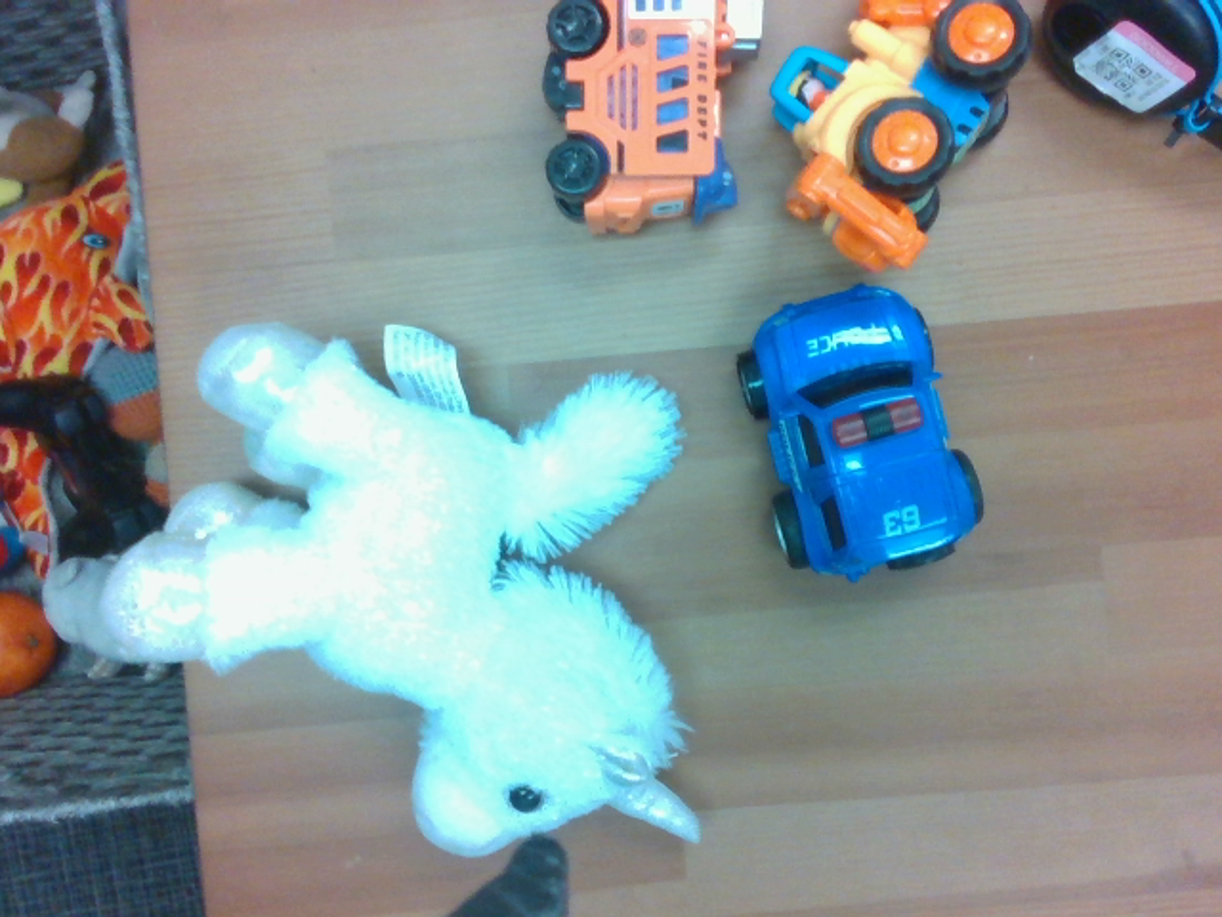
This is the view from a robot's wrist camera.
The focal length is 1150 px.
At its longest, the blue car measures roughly 97 mm.
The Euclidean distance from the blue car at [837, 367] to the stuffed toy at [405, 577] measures 160 mm.
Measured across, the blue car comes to 61 mm.
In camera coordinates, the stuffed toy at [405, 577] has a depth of 364 mm.
